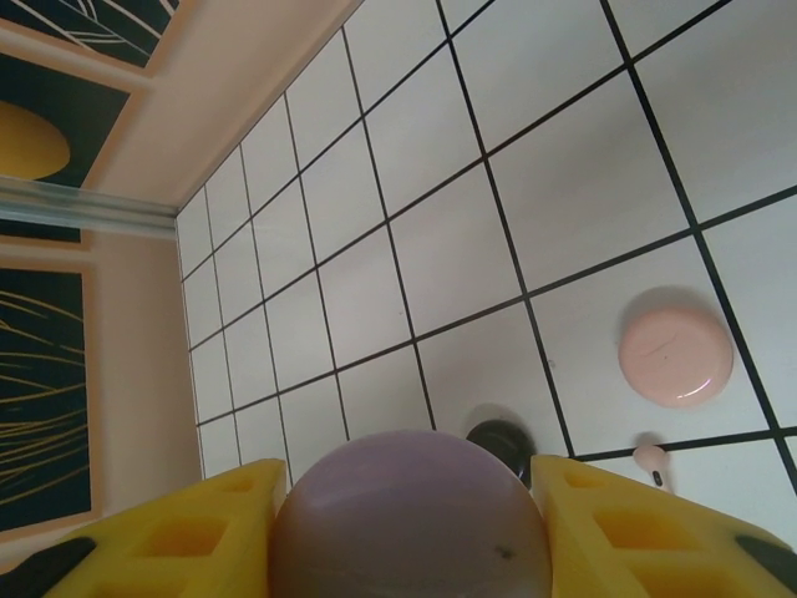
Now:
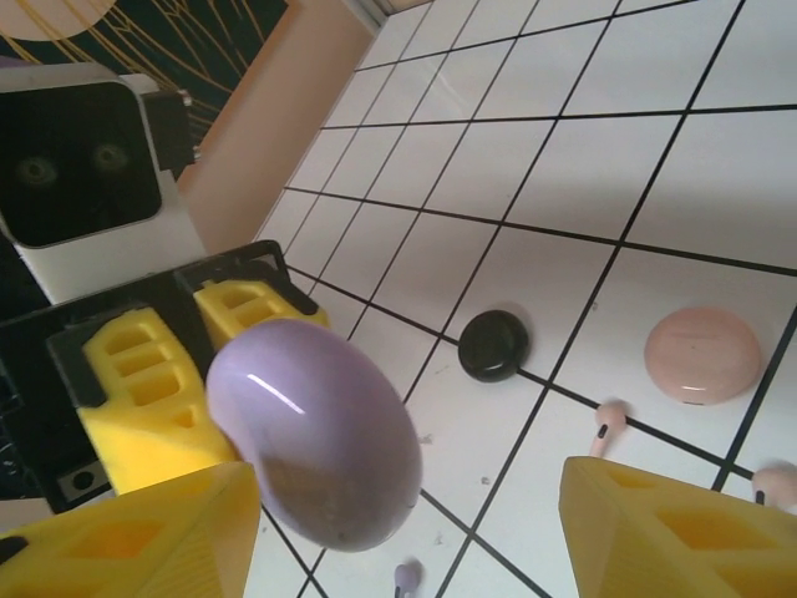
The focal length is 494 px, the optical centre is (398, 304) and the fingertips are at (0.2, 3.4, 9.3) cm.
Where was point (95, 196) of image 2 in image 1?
out of view
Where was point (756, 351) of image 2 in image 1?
[715, 322]
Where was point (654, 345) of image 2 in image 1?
[634, 376]
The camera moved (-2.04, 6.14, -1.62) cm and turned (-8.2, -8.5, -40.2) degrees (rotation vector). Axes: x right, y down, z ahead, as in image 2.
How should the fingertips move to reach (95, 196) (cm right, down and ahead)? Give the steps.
In image 1: out of view, so can't triangulate
Depth by eye ~ 13.8 cm
Right of the camera ~ -8.6 cm
Down from the camera ~ -3.1 cm
From the fingertips = (right, down, depth) - fingertips = (-8.6, -3.1, 13.8) - (0.2, 3.4, 9.3) = (-8.8, -6.5, 4.5) cm
Would closing now pinch that exact spot? no
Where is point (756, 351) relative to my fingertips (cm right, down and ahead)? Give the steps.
In image 1: (715, 322)
Lens distortion: small
Without the rotation = (715, 322) rotated by (8.2, 8.5, 40.2) degrees = (740, 497)
Shift in y = 497 - 351 = 146 px
Pixels from centre = 497 - 304 = 193 px
Depth = (focal length * move down - pixels from centre * move ahead) / shift = (494 * 6.14 - 193 * (-1.62)) / 146 = (3033.16 - (-312.66)) / 146 = 3345.82 / 146 = 22.9 cm
Right of the camera ~ 16.9 cm
Down from the camera ~ 2.2 cm
From the fingertips = (right, down, depth) - fingertips = (16.9, 2.2, 22.9) - (0.2, 3.4, 9.3) = (16.7, -1.2, 13.6) cm
Would closing now pinch that exact spot? no
